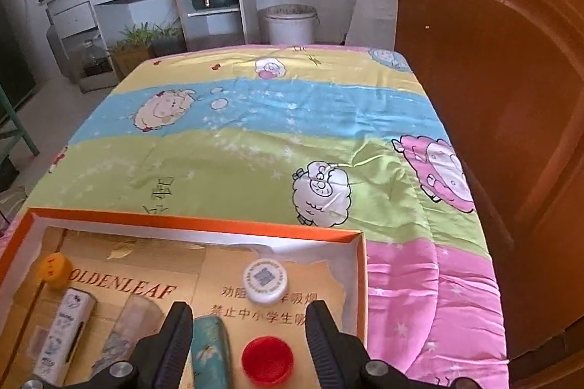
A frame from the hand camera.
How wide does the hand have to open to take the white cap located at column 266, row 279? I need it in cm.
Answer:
2.9
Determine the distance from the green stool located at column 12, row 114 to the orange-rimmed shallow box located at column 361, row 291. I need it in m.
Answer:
1.705
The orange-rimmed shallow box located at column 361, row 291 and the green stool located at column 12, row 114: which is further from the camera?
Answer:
green stool
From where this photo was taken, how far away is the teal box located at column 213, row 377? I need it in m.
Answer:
0.165
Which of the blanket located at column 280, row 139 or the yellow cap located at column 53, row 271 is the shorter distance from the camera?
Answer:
yellow cap
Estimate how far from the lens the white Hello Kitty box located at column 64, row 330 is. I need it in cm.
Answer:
19.1
